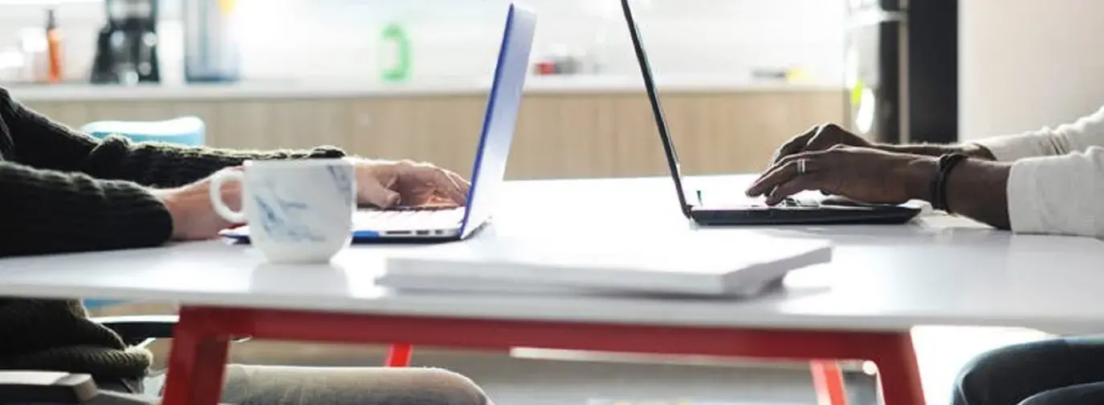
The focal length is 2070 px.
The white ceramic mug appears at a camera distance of 1.64 meters.
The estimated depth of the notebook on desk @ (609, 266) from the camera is 1.49 meters.
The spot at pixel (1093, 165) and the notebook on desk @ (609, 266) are 0.61 meters apart.
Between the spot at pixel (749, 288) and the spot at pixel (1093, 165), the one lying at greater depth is the spot at pixel (1093, 165).
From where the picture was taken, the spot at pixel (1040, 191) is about 1.89 meters away.
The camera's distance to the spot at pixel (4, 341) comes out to 1.90 meters.
